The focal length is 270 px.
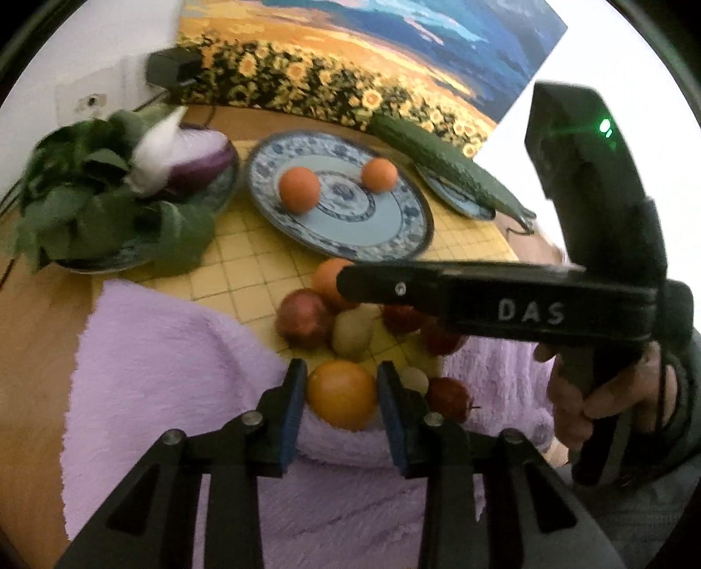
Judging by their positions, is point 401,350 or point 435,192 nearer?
point 401,350

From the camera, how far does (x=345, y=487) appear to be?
0.372 ft

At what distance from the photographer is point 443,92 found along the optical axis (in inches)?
11.12

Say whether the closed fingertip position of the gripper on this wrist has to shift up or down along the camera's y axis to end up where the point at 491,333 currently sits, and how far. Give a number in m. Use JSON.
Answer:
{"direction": "up", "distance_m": 0.025}

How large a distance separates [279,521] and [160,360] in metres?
0.102

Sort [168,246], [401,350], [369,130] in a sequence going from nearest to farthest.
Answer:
[168,246] → [401,350] → [369,130]

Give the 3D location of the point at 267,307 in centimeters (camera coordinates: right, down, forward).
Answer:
(-4.4, 0.6, 16.0)

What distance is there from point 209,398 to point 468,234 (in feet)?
1.033

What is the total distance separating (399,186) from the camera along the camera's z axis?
0.264 m

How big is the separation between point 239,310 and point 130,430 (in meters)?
0.096

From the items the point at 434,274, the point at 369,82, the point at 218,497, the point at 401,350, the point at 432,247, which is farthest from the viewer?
the point at 369,82

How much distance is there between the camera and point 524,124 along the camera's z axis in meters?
0.308

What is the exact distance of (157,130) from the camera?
4.65 inches

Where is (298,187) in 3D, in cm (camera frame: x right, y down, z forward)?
(-2.8, -7.6, 17.3)

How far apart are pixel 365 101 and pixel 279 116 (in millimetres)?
121

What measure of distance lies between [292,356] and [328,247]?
0.254 ft

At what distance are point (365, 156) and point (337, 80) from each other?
13.2cm

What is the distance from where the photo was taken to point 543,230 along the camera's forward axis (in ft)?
1.503

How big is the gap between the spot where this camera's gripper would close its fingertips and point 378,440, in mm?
44

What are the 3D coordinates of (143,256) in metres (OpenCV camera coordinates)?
(-0.116, -0.025, 0.127)

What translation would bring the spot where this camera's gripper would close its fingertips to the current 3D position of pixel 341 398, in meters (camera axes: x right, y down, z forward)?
(0.002, 0.009, -0.020)

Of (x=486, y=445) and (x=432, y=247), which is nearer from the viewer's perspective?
(x=486, y=445)

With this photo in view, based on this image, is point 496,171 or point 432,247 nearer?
point 432,247

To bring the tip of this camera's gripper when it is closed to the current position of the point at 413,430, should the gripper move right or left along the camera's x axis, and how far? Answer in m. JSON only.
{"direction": "right", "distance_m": 0.024}

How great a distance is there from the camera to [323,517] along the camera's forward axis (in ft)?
0.331

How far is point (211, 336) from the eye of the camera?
12.9cm

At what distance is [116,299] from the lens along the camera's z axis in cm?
11.5
